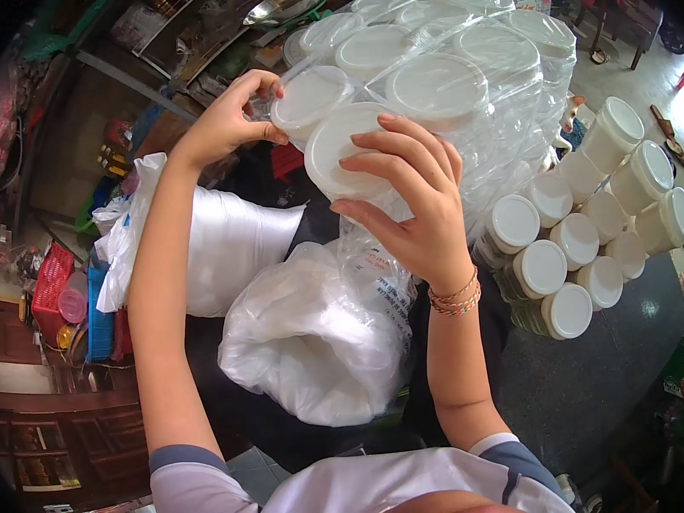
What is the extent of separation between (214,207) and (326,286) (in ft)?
1.660

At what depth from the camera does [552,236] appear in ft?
1.211

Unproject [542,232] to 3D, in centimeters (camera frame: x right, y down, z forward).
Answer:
(37.5, -4.9, 38.6)

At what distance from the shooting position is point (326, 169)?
0.213m

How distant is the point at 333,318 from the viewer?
0.386 m

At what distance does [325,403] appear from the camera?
45.3 centimetres

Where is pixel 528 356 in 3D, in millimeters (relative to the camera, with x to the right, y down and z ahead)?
(590, 313, 631)

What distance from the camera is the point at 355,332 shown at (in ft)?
1.254

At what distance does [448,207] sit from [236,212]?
28.59 inches

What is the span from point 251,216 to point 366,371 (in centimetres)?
63.5

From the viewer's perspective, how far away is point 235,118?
235 millimetres

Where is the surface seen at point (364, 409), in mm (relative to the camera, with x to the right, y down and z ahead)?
(39, 271, 410)

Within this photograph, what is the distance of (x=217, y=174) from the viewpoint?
3.352 feet

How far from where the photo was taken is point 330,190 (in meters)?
0.211

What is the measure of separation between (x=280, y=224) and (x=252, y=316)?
1.926 ft

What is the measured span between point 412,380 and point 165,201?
48.2cm

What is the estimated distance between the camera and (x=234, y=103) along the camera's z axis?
0.748ft
